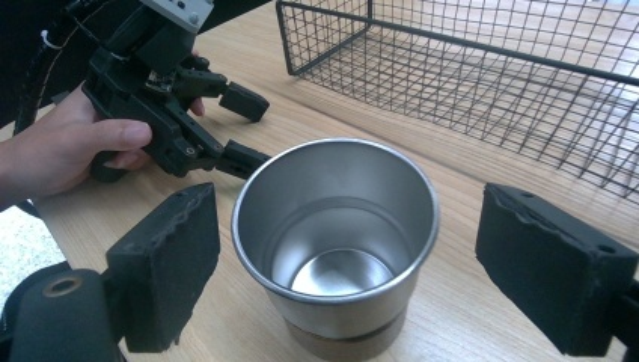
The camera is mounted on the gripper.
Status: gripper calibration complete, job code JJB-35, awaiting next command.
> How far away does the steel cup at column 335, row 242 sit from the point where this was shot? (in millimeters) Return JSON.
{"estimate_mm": 186}
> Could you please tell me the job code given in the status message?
The job code is JJB-35.
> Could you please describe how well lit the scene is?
Bright and evenly lit
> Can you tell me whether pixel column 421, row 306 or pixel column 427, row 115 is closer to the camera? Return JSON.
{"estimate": "pixel column 421, row 306"}
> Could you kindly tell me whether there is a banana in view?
No, there isn't.
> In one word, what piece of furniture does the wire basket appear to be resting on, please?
Table
